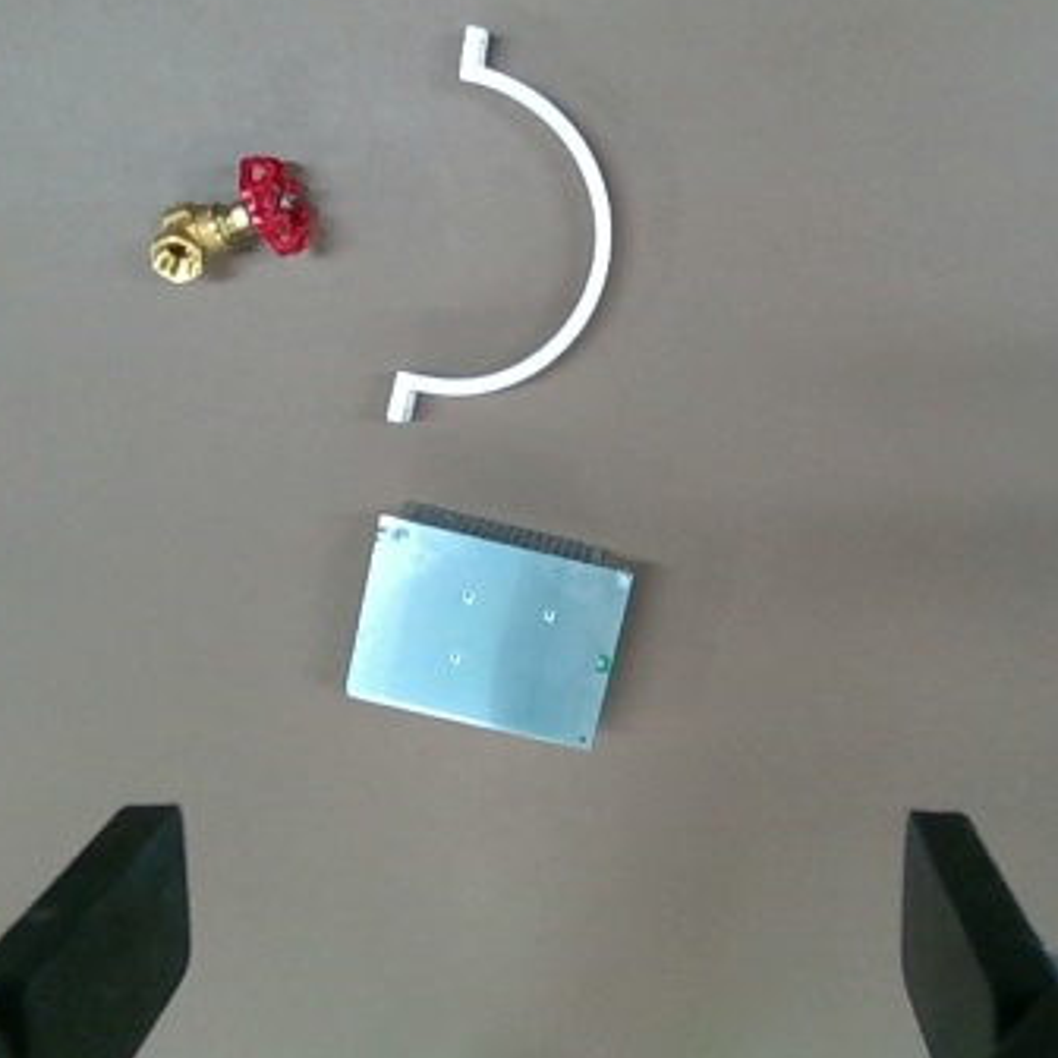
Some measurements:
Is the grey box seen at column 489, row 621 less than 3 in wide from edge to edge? No.
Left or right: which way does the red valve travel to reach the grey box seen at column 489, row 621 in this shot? right
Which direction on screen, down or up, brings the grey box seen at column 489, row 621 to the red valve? up
